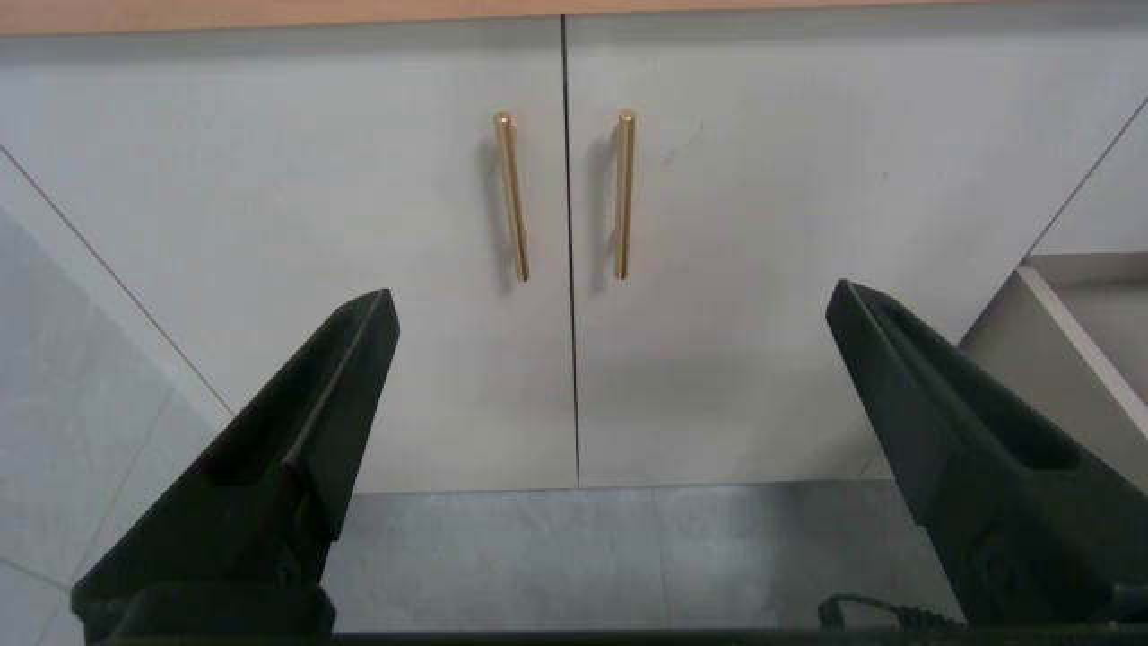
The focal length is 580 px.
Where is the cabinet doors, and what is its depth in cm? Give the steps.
Position in the image: (359, 216)
Edge pixels: (111, 270), (563, 252)
Size in pixels = √((563 - 111)² + (270 - 252)²) = 452 px
Real size ≈ 36.9 cm
Depth = focal length · real size / size in pixels = 580 · 36.9 / 452 = 47.3 cm
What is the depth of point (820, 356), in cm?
59.9
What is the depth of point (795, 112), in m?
0.385
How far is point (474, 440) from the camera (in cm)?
69.5
